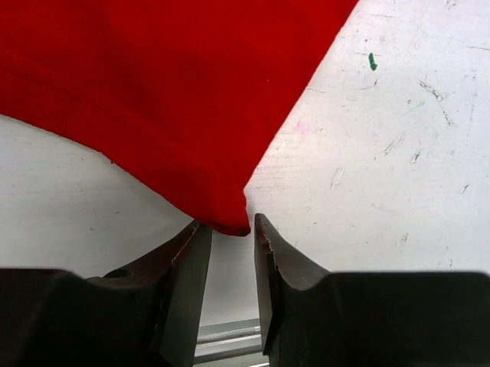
If you want to line up with the red cloth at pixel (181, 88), is it a left or a right move?
(1) left
(2) right
Answer: (1)
Determine the axial distance between the fingertips and the red cloth.
(1) 0.6 inches
(2) 1.1 inches
(3) 0.3 inches
Answer: (2)
